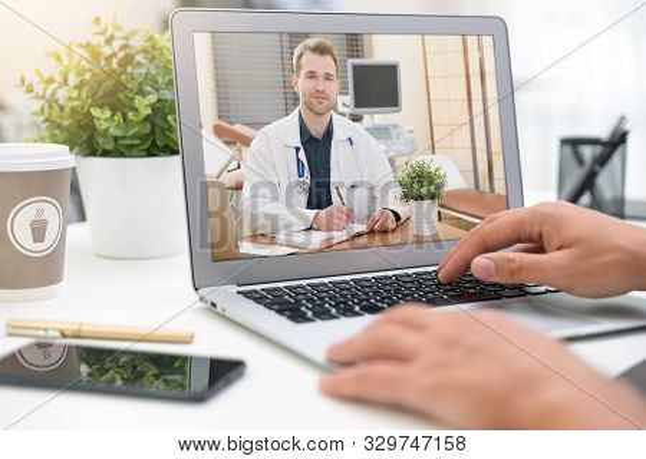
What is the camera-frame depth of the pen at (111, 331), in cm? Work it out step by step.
Opposite edges: (5, 327), (193, 336)
True span across the view ~ 16.0 cm
Span in pixels = sqrt((193 - 5)**2 + (336 - 327)**2) = 188 px
Focal length ~ 750 px
Depth = focal length * true span / span in pixels = 750 * 16.0 / 188 = 63.8 cm
